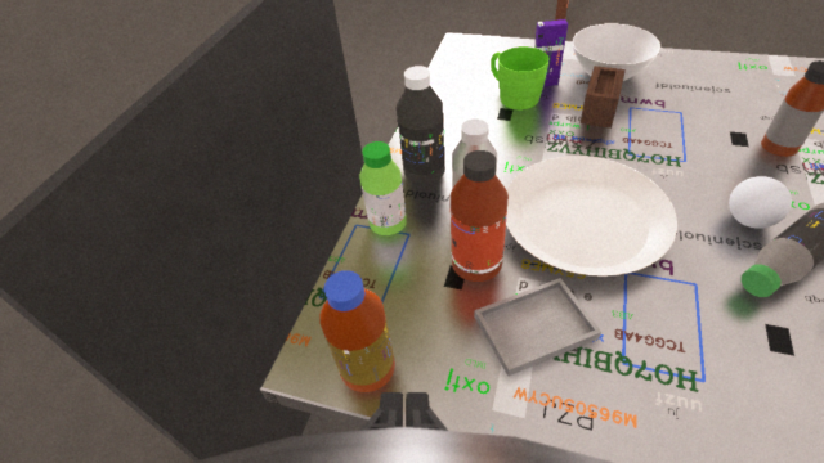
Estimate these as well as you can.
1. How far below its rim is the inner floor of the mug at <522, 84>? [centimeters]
6.5
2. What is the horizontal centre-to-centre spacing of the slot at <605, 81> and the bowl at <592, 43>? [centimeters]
10.9
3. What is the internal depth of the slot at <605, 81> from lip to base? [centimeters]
0.8
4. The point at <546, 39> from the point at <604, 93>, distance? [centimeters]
11.8
